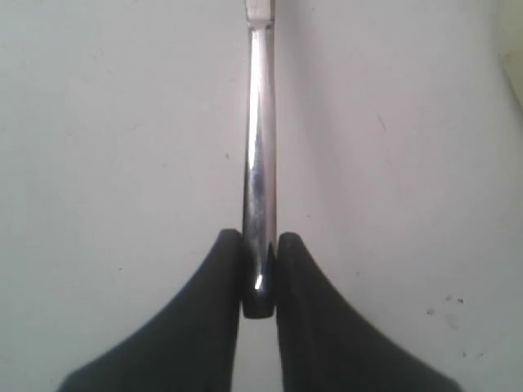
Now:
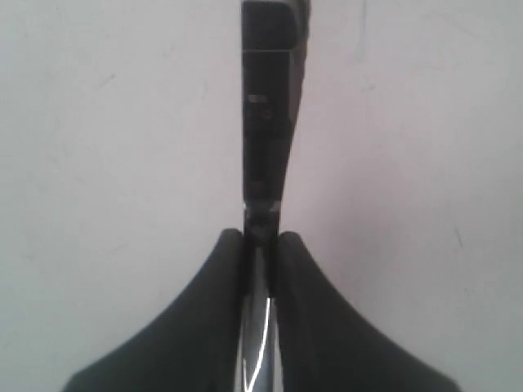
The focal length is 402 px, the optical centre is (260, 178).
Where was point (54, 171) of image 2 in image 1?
[96, 86]
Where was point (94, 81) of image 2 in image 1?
[127, 25]
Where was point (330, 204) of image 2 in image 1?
[287, 113]
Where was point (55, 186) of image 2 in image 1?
[97, 97]
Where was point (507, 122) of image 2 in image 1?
[405, 57]
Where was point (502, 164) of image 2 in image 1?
[404, 86]
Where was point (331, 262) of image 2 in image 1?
[288, 156]
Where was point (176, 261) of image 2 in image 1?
[178, 154]
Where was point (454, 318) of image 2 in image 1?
[379, 200]
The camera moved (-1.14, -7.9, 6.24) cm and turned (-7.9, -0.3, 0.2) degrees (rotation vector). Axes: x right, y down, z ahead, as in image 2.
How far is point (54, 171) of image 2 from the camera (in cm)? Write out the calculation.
Match in image 1: (96, 86)
Lens distortion: small
Corrected for the turn = (96, 86) rotated by (7.9, 0.3, -0.2) degrees = (91, 26)
Parallax in y = 26 - 171 = -145 px
Pixels from centre = 26 - 178 = -152 px
Depth = (focal length * move down - pixels from centre * move ahead) / parallax = (402 * (-7.9) - (-152) * 6.24) / (-145) = (-3175.8 - (-948.48)) / (-145) = -2227.32 / (-145) = 15.4 cm
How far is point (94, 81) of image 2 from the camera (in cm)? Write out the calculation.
Match in image 1: (127, 25)
Lens distortion: small
Corrected for the turn = (127, 25) rotated by (7.9, 0.3, -0.2) degrees = (120, -42)
Parallax in y = -42 - 81 = -123 px
Pixels from centre = -42 - 178 = -220 px
Depth = (focal length * move down - pixels from centre * move ahead) / parallax = (402 * (-7.9) - (-220) * 6.24) / (-123) = (-3175.8 - (-1372.8)) / (-123) = -1803 / (-123) = 14.7 cm
